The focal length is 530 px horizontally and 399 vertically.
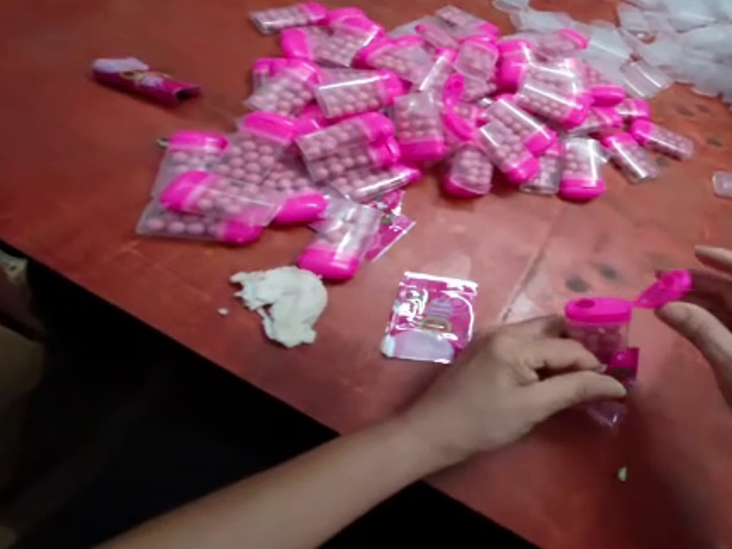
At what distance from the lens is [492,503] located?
345 millimetres

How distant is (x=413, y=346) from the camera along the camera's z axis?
375 millimetres

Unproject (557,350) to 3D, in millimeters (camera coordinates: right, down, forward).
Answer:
(107, 58, 308)

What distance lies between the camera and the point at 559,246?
16.34 inches

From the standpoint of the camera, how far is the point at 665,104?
1.679 feet

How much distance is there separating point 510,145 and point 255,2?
0.335 meters

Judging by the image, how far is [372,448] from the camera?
0.996 feet

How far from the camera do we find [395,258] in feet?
1.325

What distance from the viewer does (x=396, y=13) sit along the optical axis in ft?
1.686

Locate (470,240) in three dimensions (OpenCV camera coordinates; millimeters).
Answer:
(78, -31, 412)

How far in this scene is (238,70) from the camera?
46.3 cm

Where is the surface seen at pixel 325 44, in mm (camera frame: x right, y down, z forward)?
(-45, -271, 454)

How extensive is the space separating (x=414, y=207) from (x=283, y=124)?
13.0 centimetres

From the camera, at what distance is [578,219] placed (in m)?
0.429
